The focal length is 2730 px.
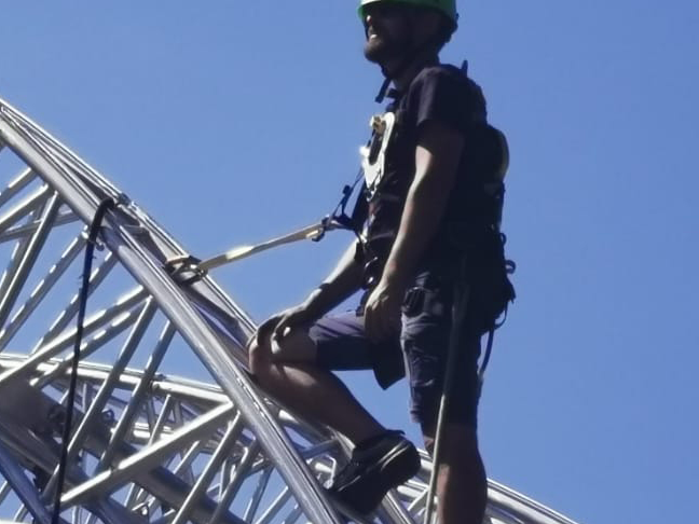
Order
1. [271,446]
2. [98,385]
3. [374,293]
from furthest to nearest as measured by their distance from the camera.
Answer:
1. [98,385]
2. [271,446]
3. [374,293]

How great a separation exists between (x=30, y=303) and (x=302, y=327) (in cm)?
263

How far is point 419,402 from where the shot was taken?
37.5 feet

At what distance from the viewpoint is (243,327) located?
47.5ft

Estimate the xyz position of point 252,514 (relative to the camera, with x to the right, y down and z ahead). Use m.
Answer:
(-0.62, 1.61, 17.43)

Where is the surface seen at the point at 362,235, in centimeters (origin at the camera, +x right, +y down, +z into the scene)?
(6, -11, 1165)

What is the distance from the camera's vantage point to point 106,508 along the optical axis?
14.4m

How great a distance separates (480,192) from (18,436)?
459 centimetres

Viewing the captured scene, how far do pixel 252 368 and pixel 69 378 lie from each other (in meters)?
2.05

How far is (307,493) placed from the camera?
43.5ft

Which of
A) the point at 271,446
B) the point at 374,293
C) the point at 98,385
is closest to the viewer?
the point at 374,293

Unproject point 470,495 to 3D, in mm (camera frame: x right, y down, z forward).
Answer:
(502, 968, 11397)

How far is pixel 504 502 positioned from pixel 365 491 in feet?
20.6

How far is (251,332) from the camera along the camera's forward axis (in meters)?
14.4

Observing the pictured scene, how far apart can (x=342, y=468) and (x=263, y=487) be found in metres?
4.44

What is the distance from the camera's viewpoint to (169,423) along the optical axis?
19105 mm

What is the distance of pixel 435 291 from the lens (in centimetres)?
1138

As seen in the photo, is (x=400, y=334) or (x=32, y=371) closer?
(x=400, y=334)

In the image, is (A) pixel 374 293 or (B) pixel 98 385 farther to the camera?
(B) pixel 98 385

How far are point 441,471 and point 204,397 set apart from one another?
5.83 metres

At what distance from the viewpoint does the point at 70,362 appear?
1522cm

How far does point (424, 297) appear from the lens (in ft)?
37.5

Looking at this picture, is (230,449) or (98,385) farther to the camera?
(98,385)
